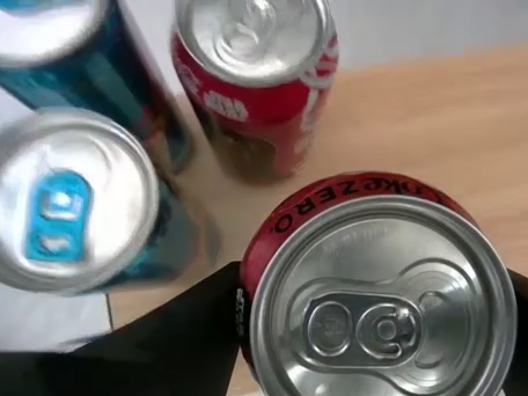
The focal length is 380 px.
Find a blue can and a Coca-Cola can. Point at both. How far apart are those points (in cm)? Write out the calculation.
Blue can: at (53, 48), depth ≈ 10.9 cm
Coca-Cola can: at (254, 46), depth ≈ 12.8 cm
Difference in the image plane ≈ 5.6 cm
Depth difference = 12.8 - 10.9 = 1.9 cm
Straight-line distance = sqrt(difference in the image plane^2 + depth difference^2) = sqrt(5.6^2 + 1.9^2) = 5.9 cm
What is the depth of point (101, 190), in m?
0.102
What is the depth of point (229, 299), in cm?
8.9
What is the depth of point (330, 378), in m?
0.077
